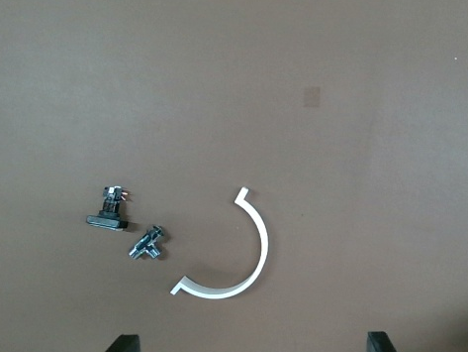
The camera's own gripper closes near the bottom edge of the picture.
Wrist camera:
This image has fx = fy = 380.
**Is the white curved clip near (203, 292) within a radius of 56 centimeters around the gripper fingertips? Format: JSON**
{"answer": true}

